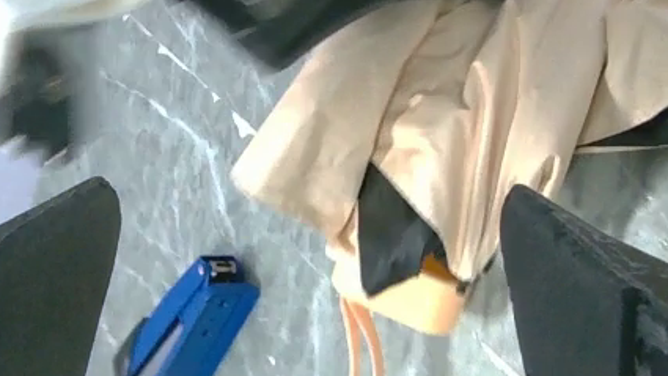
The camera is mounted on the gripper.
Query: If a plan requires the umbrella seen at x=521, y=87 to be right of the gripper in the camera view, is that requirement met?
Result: yes
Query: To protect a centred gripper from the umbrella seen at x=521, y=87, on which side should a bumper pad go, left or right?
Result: right
